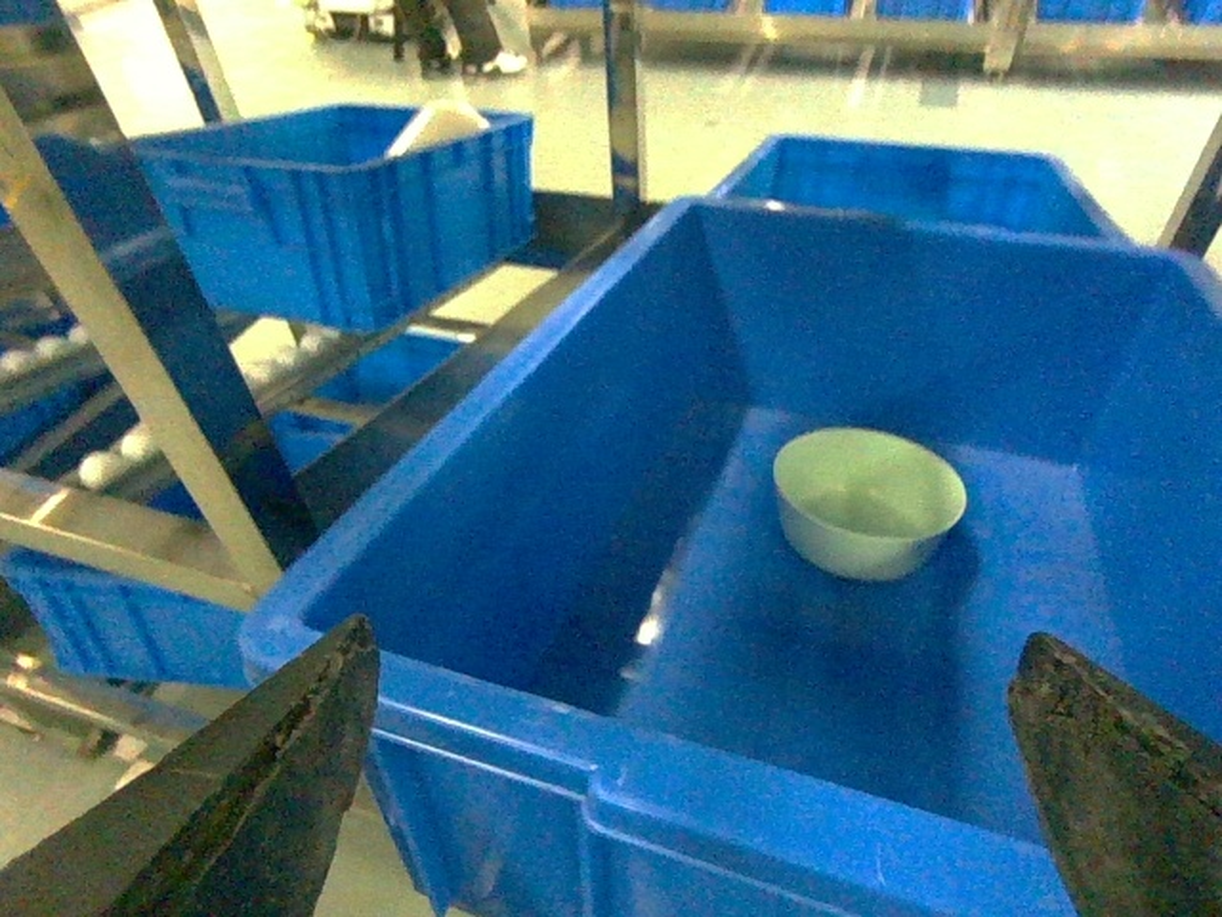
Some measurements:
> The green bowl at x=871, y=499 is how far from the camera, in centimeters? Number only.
55
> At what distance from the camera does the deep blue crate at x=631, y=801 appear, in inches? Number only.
7
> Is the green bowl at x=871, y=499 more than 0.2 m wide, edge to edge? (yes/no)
No
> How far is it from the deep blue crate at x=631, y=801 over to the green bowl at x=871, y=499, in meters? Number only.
0.42
